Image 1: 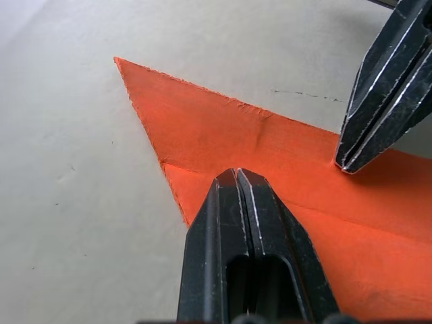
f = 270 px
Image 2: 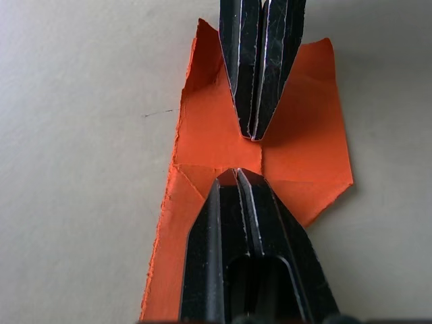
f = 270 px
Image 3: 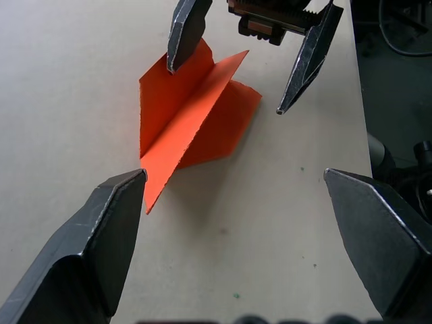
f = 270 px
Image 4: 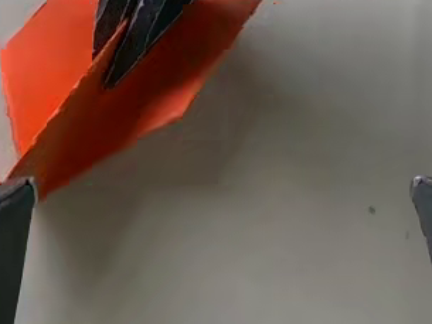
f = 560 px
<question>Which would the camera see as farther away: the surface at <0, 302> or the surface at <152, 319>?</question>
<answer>the surface at <152, 319></answer>
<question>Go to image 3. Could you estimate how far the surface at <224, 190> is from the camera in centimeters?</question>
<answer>18.0 centimeters</answer>
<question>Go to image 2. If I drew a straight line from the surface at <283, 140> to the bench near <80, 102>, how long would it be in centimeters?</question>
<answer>9.6 centimeters</answer>
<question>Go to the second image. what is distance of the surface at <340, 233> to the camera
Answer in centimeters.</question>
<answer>9.4 centimeters</answer>
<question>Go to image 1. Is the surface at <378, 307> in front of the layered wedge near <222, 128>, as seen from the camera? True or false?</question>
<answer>true</answer>
